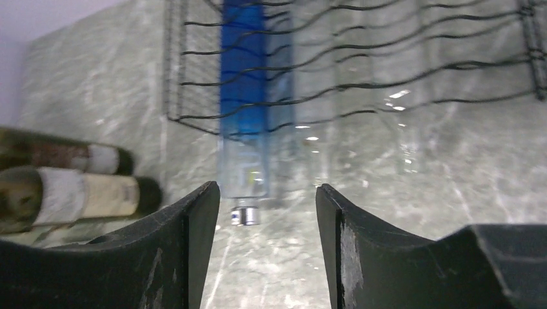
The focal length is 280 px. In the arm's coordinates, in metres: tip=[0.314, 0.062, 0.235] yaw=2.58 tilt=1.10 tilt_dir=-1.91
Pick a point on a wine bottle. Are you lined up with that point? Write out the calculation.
Wine bottle: at (51, 196)
Going straight down, the gripper lands at: (346, 198)
Gap right in the picture ≈ -0.308 m
Gap up in the picture ≈ -0.001 m
Picture right, in the arm's axes = (cos(yaw), sin(yaw)) = (cos(2.58), sin(2.58)) = (-0.846, 0.533)
Picture up, in the arm's axes = (-sin(yaw), cos(yaw)) = (-0.533, -0.846)
Move = gap right · picture right + gap up · picture up = -0.308 · (-0.846, 0.533) + (-0.001) · (-0.533, -0.846) = (0.261, -0.163) m
Goal = tip + move = (0.314, 0.062) + (0.261, -0.163) = (0.575, -0.101) m
Distance to move = √(0.261² + (-0.163)²) = 0.308 m
Lined up (within 0.02 m)? 0.308 ≥ 0.02, so no
